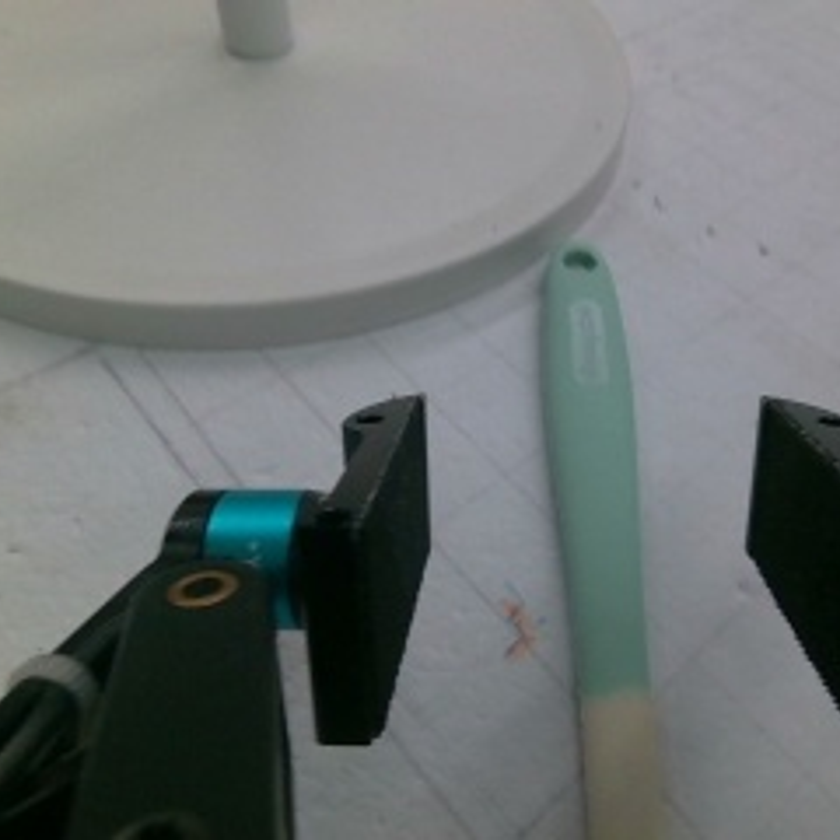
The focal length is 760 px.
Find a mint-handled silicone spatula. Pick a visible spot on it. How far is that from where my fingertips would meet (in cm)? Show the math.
Where the fingertips would meet: pixel (588, 461), depth: about 11.2 cm
Mint-handled silicone spatula: pixel (593, 509), depth: about 13.9 cm
Forward = object depth - fingertip depth = 13.9 - 11.2 = 2.7 cm
Right of the fingertips: about 0.3 cm
Down from the fingertips: about 1.0 cm
Distance = sqrt(forward^2 + right^2 + down^2) = sqrt(2.7^2 + 0.3^2 + 1.0^2) = 2.9 cm
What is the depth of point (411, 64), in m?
0.209
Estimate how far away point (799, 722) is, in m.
0.121
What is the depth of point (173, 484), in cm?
13.6
